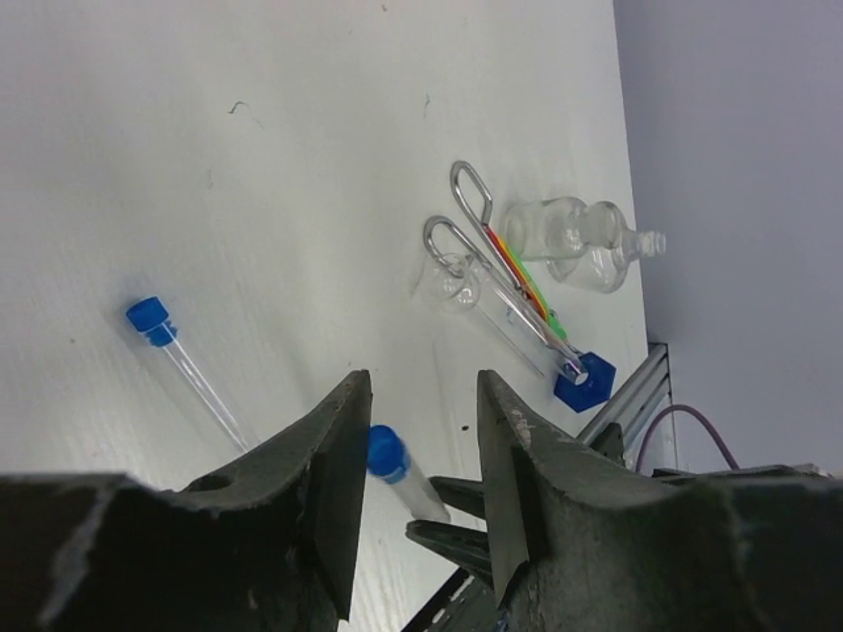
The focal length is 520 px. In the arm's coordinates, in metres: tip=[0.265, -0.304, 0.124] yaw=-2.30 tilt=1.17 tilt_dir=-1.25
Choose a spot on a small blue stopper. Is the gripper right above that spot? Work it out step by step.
Small blue stopper: at (148, 315)
Going straight down, the gripper lands at: (222, 368)
Offset right in the picture ≈ -0.035 m
Offset up in the picture ≈ 0.022 m
Picture right, in the arm's axes = (cos(yaw), sin(yaw)) = (cos(-2.30), sin(-2.30)) = (-0.666, -0.746)
Picture up, in the arm's axes = (-sin(yaw), cos(yaw)) = (0.746, -0.666)
Move = offset right · picture right + offset up · picture up = -0.035 · (-0.666, -0.746) + 0.022 · (0.746, -0.666) = (0.040, 0.011) m
New position = tip + move = (0.265, -0.304) + (0.040, 0.011) = (0.305, -0.293) m
Distance to move = √(0.040² + 0.011²) = 0.041 m
Lined up (within 0.02 m)? 0.041 ≥ 0.02, so no
